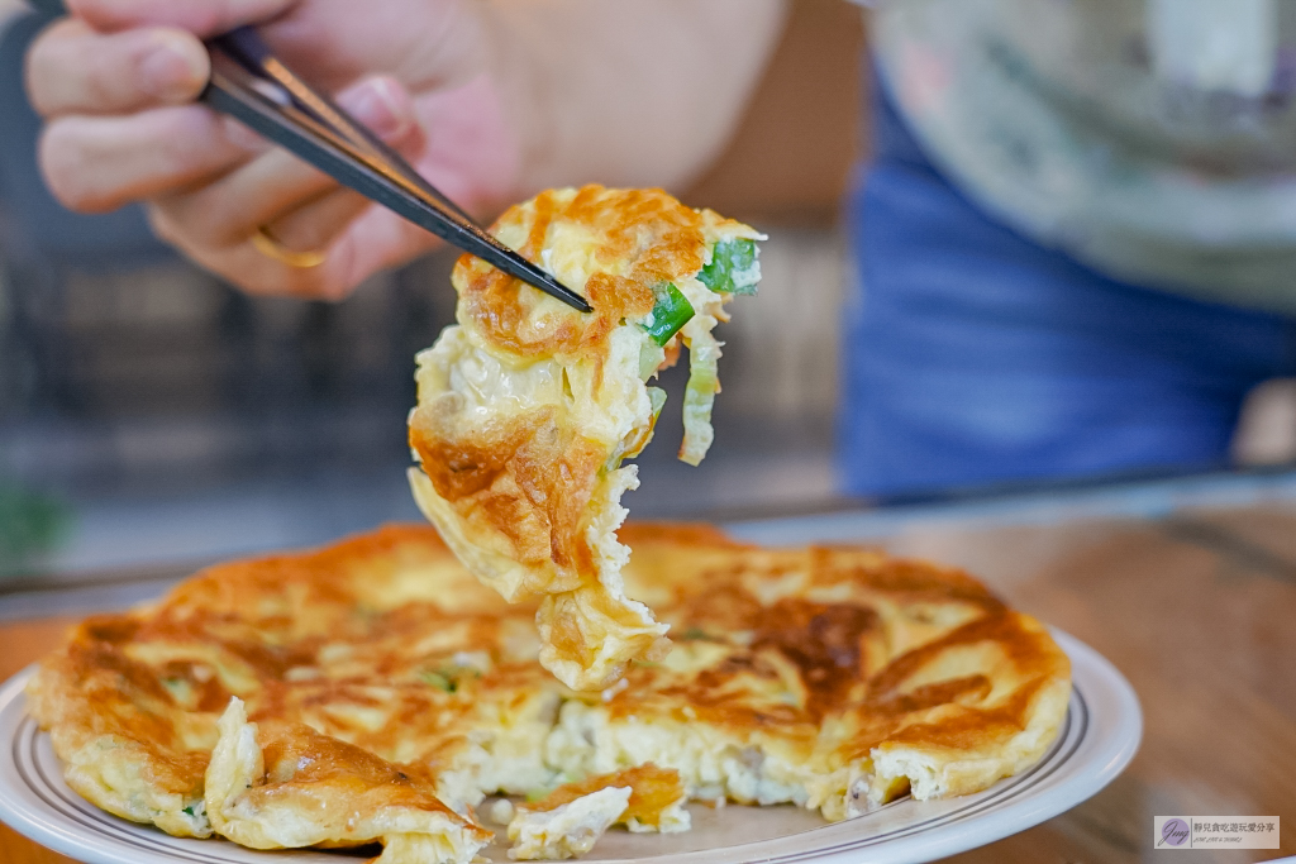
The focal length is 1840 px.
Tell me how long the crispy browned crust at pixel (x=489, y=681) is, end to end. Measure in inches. 8.2 in
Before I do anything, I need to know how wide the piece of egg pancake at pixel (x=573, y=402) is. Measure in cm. 5.3 cm
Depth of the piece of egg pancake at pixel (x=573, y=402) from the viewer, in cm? 32.8 cm
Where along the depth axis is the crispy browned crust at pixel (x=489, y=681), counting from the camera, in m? 0.369 m
